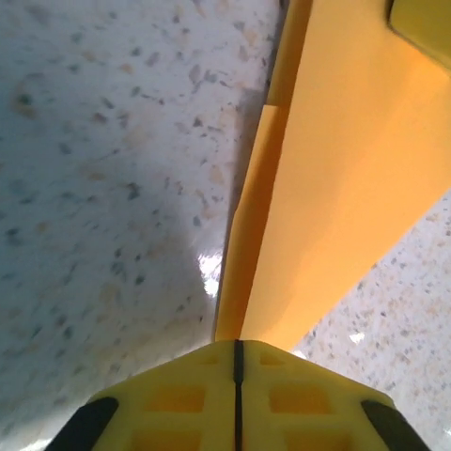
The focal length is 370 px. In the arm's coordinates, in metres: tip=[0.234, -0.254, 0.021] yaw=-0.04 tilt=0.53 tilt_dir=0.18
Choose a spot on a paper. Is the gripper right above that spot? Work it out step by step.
Paper: at (356, 189)
Going straight down, the gripper lands at: (219, 335)
Error right in the picture: about 0.046 m
Error up in the picture: about 0.036 m
Picture right, in the arm's axes = (cos(yaw), sin(yaw)) = (cos(-0.04), sin(-0.04)) = (0.999, -0.040)
Picture up, in the arm's axes = (-sin(yaw), cos(yaw)) = (0.040, 0.999)
Move = error right * picture right + error up * picture up = 0.046 * (0.999, -0.040) + 0.036 * (0.040, 0.999) = (0.047, 0.034) m
New position = tip + move = (0.234, -0.254) + (0.047, 0.034) = (0.281, -0.220) m
Length of the move = sqrt(0.047^2 + 0.034^2) = 0.058 m
Lined up (within 0.02 m)? 0.058 >= 0.02, so no
